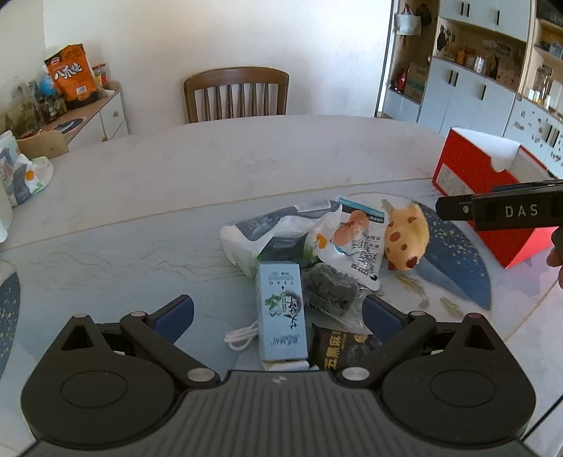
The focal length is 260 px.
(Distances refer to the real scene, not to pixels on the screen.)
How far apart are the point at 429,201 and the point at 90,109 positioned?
0.978 metres

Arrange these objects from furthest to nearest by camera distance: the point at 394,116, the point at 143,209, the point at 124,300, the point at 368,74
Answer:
the point at 394,116 → the point at 368,74 → the point at 143,209 → the point at 124,300

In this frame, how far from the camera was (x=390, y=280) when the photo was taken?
0.255 metres

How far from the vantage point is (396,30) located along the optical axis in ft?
6.698

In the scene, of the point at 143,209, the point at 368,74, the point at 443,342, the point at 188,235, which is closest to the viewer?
the point at 443,342

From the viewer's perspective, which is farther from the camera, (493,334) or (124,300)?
(124,300)

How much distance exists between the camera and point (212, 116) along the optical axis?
1.082 meters

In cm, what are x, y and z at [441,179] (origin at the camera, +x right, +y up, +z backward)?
(27.2, 9.4, -37.6)

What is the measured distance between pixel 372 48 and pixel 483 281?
1.285 metres

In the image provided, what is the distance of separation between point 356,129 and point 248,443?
0.597 m

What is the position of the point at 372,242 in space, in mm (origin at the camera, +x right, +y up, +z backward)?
(104, -8, -281)

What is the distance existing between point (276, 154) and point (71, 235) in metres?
0.344

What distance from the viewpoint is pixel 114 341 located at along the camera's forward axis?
0.078m

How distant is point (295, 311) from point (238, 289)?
7.7 centimetres

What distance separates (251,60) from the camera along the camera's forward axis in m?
0.968

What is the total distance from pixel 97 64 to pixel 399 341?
1286 millimetres

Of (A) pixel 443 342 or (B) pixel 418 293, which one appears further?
(B) pixel 418 293

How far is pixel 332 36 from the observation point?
95.3 cm

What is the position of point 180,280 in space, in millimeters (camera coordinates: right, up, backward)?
(-97, -44, -244)

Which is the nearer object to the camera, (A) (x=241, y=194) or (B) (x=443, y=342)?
(B) (x=443, y=342)

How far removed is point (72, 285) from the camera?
0.223 m

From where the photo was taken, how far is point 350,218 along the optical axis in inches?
11.65

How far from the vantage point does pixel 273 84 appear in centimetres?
101.1
